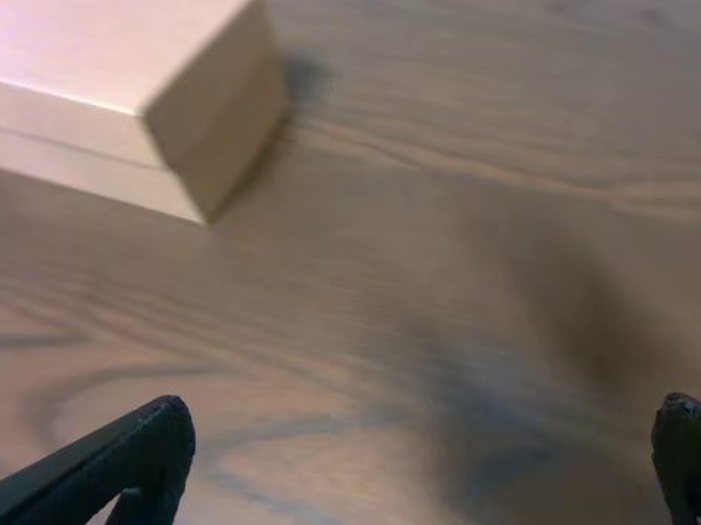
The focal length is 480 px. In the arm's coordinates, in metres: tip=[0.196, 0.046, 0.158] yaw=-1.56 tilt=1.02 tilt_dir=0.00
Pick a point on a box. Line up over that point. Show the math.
Box: at (123, 101)
Where the gripper would land: (415, 520)
Error right in the image ≈ -0.153 m
Error up in the image ≈ 0.180 m
Image right, in the arm's axes = (cos(yaw), sin(yaw)) = (cos(-1.56), sin(-1.56)) = (0.011, -1.000)
Image up, in the arm's axes = (-sin(yaw), cos(yaw)) = (1.000, 0.011)
Move = error right * image right + error up * image up = -0.153 * (0.011, -1.000) + 0.180 * (1.000, 0.011) = (0.178, 0.155) m
Goal = tip + move = (0.196, 0.046) + (0.178, 0.155) = (0.374, 0.201) m
Length of the move = sqrt(0.178^2 + 0.155^2) = 0.236 m
Lined up before moving (within 0.02 m)? 0.236 >= 0.02, so no
